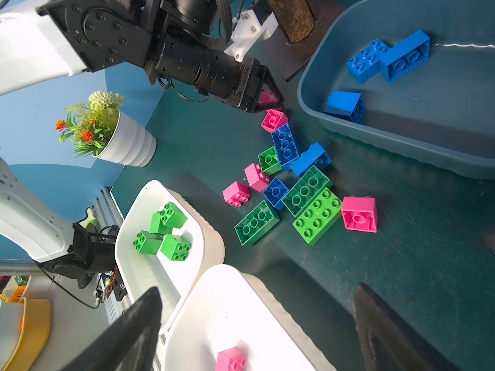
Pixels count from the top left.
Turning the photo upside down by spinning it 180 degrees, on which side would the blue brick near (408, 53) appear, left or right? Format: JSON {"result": "left"}
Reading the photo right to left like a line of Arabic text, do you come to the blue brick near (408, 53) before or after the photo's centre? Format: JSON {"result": "before"}
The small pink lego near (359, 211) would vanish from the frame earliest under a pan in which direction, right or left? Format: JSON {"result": "left"}
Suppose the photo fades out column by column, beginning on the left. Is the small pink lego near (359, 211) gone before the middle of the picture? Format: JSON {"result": "no"}
